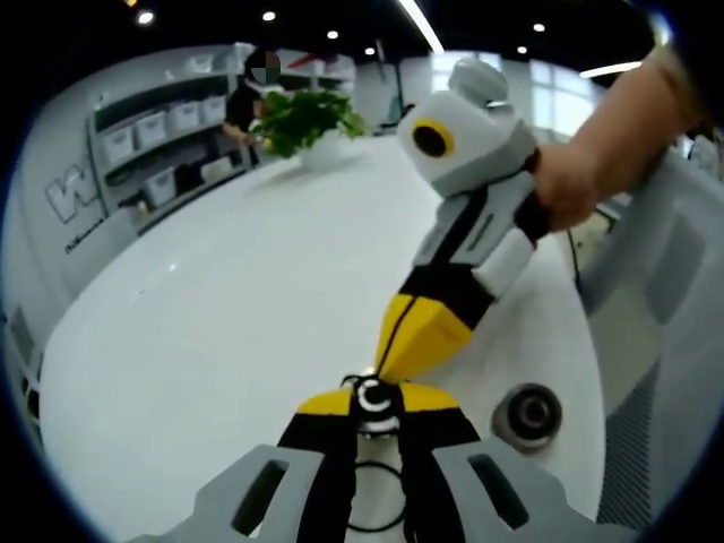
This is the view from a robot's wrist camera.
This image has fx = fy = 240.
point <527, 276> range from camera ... 207 mm.
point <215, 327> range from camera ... 199 mm.
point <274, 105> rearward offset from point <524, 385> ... 455 mm.
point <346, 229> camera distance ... 326 mm.
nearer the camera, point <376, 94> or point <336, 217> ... Point <336, 217>.
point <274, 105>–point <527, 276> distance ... 793 mm.
